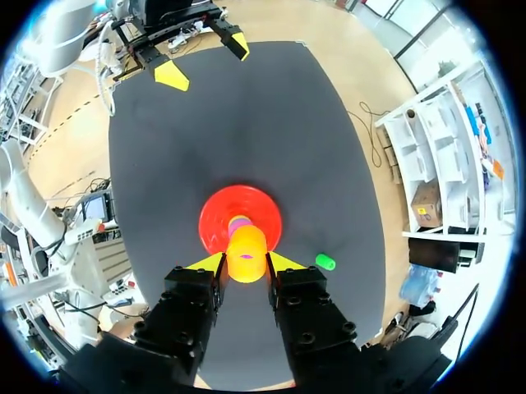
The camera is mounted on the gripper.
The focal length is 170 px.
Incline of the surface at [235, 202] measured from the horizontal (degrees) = 4
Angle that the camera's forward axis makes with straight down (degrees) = 9
